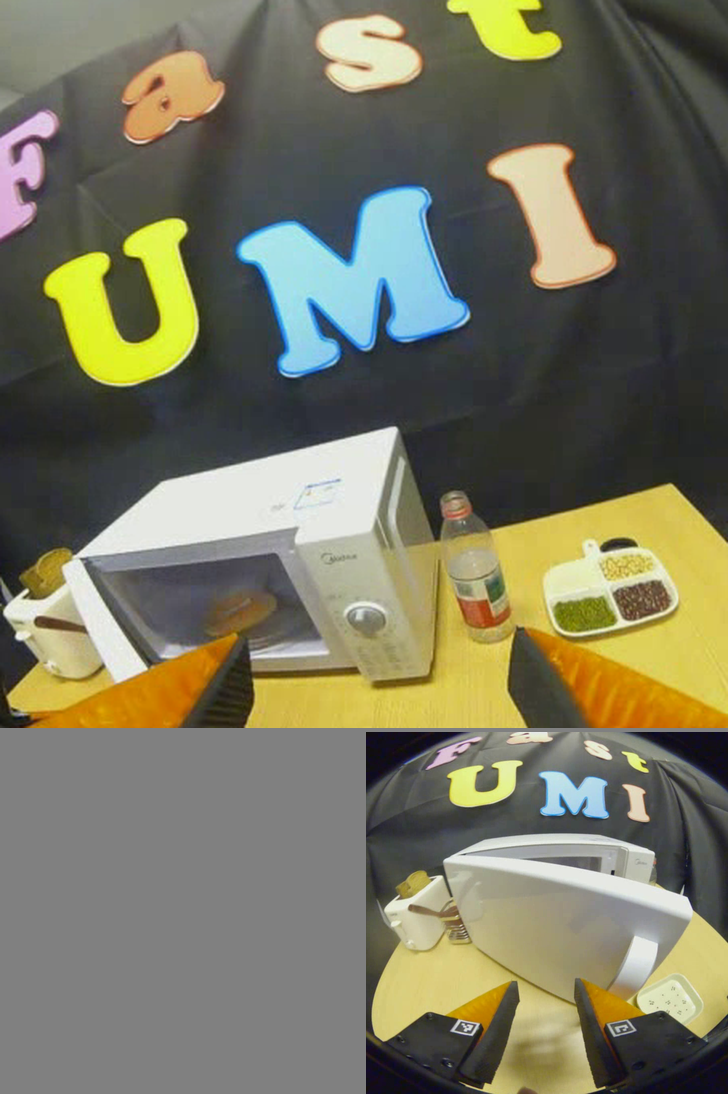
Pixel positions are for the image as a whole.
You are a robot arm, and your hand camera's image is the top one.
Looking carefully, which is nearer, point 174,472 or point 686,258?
point 686,258

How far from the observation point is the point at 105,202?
882 mm

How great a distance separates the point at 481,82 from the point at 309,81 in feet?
1.020

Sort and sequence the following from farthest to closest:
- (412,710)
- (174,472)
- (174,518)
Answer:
(174,472) > (174,518) > (412,710)

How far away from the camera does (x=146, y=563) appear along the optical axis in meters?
0.526

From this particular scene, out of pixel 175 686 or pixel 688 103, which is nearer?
pixel 175 686

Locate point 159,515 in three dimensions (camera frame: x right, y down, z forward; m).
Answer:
(-0.276, 0.222, 0.619)

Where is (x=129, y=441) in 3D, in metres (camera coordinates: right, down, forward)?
(-0.459, 0.160, 0.914)

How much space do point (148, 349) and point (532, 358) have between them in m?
0.675

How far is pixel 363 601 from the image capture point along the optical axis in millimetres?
455

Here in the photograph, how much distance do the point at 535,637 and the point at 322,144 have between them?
886mm

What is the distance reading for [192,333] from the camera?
87.7 centimetres

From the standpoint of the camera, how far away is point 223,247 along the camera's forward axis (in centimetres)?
86.0

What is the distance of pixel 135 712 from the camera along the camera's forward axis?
8.3 centimetres

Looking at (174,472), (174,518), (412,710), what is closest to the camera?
(412,710)

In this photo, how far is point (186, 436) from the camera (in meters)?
0.897

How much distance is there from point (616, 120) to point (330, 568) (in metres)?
0.914

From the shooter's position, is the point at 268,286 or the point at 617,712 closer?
the point at 617,712

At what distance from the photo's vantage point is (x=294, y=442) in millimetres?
871

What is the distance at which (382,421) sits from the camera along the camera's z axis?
843 millimetres

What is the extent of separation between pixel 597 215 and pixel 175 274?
28.94 inches

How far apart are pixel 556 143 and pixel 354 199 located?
14.52 inches

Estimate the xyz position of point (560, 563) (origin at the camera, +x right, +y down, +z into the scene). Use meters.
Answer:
(0.271, 0.302, 0.613)
